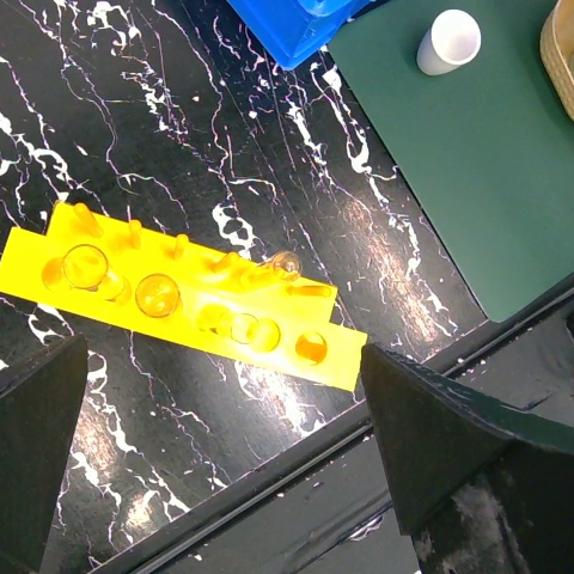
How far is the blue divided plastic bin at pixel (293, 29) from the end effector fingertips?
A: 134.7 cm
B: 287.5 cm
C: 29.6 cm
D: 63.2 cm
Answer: C
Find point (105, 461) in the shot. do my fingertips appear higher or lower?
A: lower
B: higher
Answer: B
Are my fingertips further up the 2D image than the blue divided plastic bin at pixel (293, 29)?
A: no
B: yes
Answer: A
